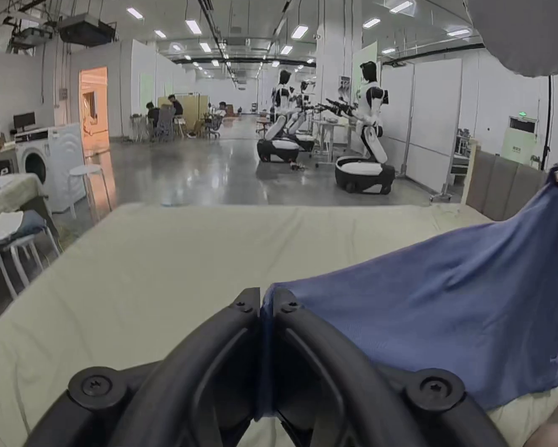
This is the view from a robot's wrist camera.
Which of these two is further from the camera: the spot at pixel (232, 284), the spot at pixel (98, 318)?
spot at pixel (232, 284)
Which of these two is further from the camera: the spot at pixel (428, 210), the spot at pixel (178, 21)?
spot at pixel (178, 21)
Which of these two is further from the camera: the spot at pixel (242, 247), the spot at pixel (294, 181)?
spot at pixel (294, 181)
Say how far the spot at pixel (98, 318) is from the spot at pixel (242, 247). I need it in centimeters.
49.5
